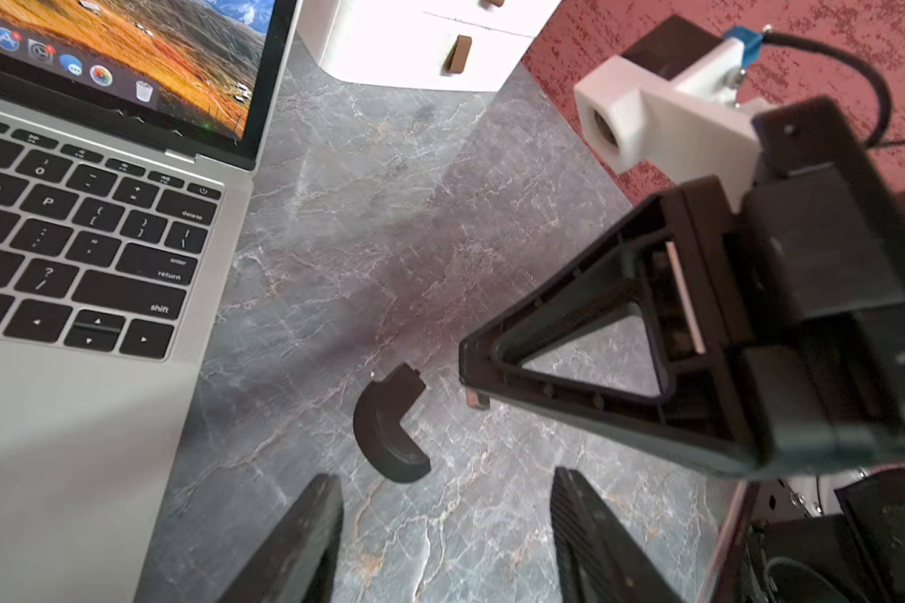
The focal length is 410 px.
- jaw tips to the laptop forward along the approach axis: 17 centimetres
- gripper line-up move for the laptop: left 18 centimetres, up 9 centimetres
